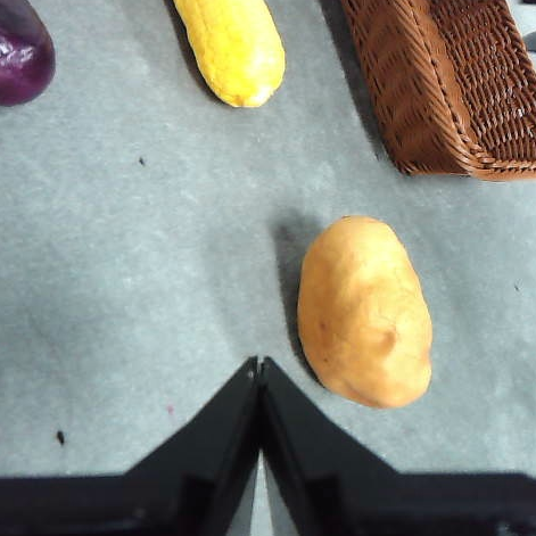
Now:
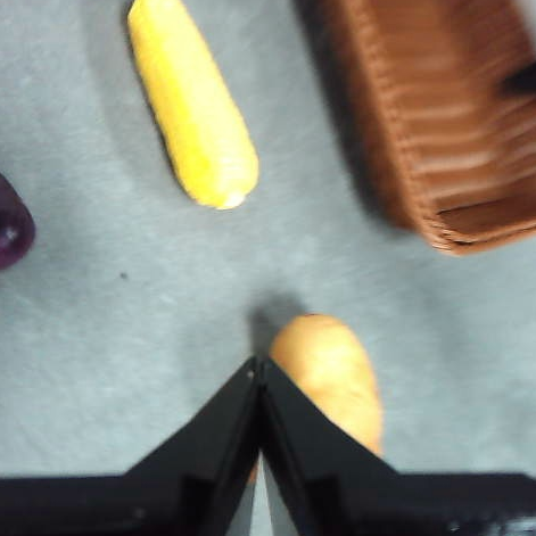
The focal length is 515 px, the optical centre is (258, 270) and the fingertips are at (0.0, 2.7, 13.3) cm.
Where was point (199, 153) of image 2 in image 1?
[230, 29]
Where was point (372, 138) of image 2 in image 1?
[390, 62]
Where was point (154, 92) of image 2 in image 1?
out of view
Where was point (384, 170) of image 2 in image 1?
[404, 92]
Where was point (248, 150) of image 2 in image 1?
[276, 40]
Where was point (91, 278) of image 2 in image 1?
[106, 156]
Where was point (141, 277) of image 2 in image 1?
[161, 167]
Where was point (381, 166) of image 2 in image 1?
[400, 90]
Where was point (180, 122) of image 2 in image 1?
out of view
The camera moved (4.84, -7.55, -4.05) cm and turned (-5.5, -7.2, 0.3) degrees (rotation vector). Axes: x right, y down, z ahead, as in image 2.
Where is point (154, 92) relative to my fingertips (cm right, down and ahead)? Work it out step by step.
Same point in image 1: out of view, so can't triangulate
Estimated depth ≈ 29.7 cm
Right of the camera = (x − centre x) × depth ÷ focal length = (154 − 258) × 29.7 ÷ 515 = -6.0 cm
Down from the camera = (y − centre y) × depth ÷ focal length = (92 − 270) × 29.7 ÷ 515 = -10.3 cm
From the fingertips = (right, down, depth) − fingertips = (-6.0, -10.3, 29.7) − (0.0, 2.7, 13.3) = (-6.0, -13.0, 16.4) cm
If I closed now, would that point be between the fingertips? no
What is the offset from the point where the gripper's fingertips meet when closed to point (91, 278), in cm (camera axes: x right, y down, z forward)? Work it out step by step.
Same point in image 1: (106, 156)
Lens distortion: small
Without the rotation = (106, 156) rotated by (5.5, 7.2, -0.3) degrees = (171, 108)
Parallax in y = 108 − 278 = -170 px
Pixels from centre = 108 − 270 = -162 px
Depth = (focal length × move down − pixels from centre × move ahead) ÷ parallax = (515 × (-7.55) − (-162) × (-4.05)) ÷ (-170) = (-3888.25 − 656.1) ÷ (-170) = -4544.35 ÷ (-170) = 26.7 cm
Right of the camera = (x − centre x) × depth ÷ focal length = (91 − 258) × 26.7 ÷ 515 = -8.7 cm
Down from the camera = (y − centre y) × depth ÷ focal length = (278 − 270) × 26.7 ÷ 515 = 0.4 cm
From the fingertips = (right, down, depth) − fingertips = (-8.7, 0.4, 26.7) − (0.0, 2.7, 13.3) = (-8.7, -2.3, 13.4) cm
If I closed now, would that point be between the fingertips? no
